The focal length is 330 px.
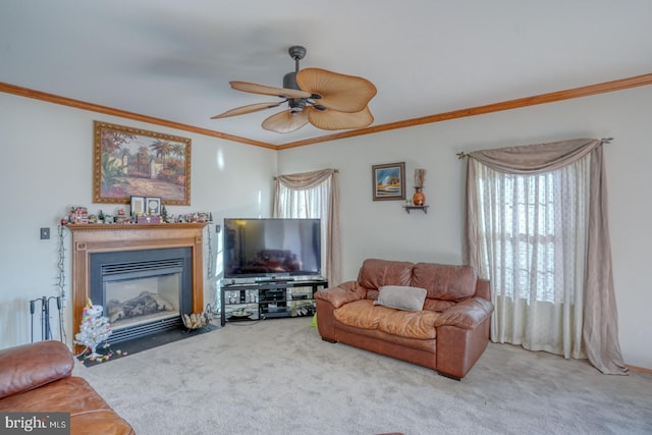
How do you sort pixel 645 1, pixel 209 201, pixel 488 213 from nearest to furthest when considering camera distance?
pixel 645 1
pixel 488 213
pixel 209 201

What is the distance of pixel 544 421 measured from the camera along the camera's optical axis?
227cm

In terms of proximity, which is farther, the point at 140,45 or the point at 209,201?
the point at 209,201

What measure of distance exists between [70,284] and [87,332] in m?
0.58

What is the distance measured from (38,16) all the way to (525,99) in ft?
13.8

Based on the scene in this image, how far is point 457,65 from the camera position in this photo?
2.78m

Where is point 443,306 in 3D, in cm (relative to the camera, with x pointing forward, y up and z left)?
(350, -95, -126)

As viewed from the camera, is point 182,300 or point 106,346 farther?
point 182,300

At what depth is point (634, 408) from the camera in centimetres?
243

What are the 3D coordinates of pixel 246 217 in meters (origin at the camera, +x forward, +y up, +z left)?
(5.32, 0.00, 1.30)

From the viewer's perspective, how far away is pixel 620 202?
121 inches

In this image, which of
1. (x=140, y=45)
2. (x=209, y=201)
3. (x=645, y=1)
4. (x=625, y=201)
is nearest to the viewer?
(x=645, y=1)

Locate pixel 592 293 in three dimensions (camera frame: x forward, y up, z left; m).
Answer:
(3.11, -0.73, -2.53)

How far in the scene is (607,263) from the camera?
3.06 metres

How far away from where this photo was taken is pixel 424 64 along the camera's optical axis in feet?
9.05

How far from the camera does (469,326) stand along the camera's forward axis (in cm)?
278

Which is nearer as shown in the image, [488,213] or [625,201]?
[625,201]

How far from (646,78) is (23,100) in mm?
5837

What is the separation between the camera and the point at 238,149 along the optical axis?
5234mm

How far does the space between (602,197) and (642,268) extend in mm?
724

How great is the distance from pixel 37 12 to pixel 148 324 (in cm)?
331

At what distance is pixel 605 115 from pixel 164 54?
400cm

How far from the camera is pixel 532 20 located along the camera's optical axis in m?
2.14
